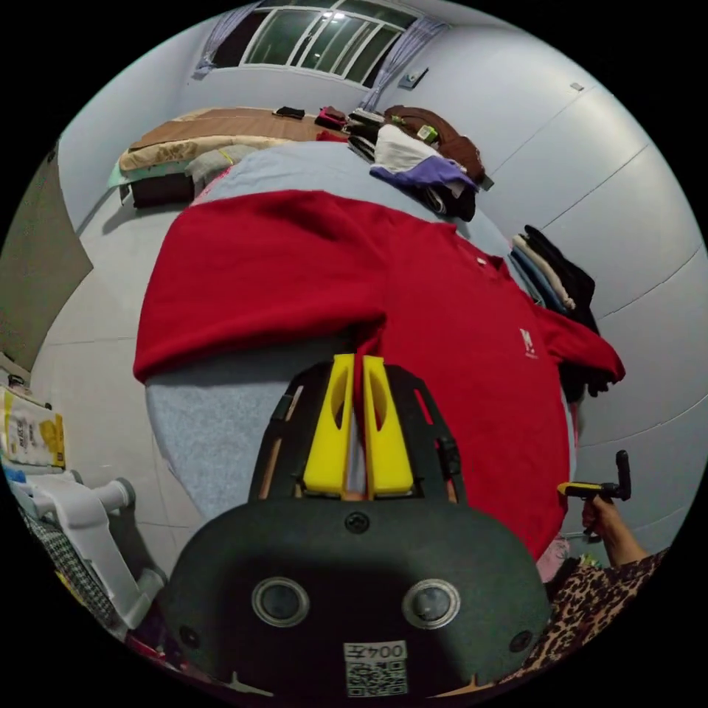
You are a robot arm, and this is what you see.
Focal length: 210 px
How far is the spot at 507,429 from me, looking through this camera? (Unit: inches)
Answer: 9.5in
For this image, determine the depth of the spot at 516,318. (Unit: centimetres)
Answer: 38.3cm
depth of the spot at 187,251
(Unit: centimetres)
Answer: 13.7cm
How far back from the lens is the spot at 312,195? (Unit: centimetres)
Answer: 18.6cm
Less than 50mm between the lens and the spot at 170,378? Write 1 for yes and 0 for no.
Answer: 0
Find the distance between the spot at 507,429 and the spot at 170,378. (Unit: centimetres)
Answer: 38.3cm
